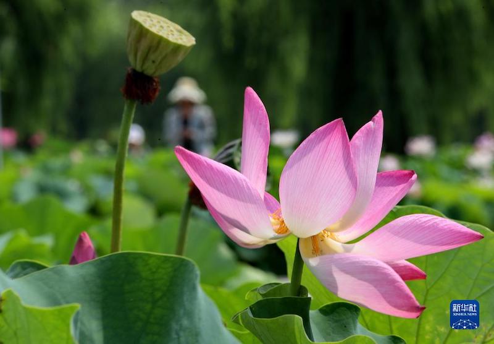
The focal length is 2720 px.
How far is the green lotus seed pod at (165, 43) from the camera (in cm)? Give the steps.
Edges: (127, 43), (196, 43)
True size: about 5.2 cm
Apparent size = 196 - 127 = 69 px
Depth = focal length * true size / apparent size = 2720 * 5.2 / 69 = 205.0 cm
